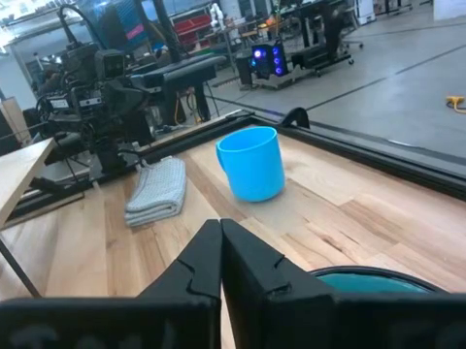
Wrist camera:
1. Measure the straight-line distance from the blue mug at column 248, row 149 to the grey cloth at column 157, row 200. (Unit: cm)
About 17.3 cm.
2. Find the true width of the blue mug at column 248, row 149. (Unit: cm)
About 8.2 cm.
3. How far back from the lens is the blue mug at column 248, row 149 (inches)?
About 16.5 in.
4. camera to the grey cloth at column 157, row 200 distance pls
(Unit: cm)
About 50.9 cm.
